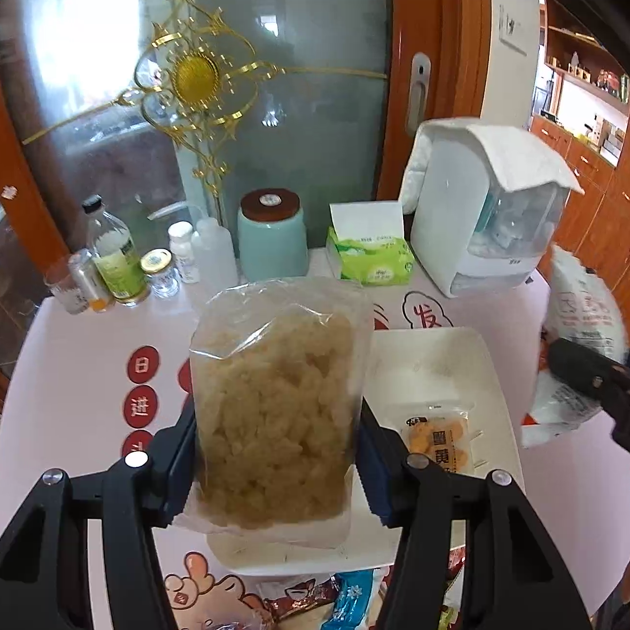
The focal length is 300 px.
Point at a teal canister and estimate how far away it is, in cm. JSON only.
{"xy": [272, 236], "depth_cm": 40.4}
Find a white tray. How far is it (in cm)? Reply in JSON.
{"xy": [430, 352], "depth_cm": 34.1}
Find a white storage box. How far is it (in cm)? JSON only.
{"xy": [489, 211], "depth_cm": 33.8}
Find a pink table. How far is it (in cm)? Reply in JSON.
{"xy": [79, 366], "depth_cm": 40.6}
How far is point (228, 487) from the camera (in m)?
0.090
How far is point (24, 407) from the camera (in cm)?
35.8
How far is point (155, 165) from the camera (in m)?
0.395
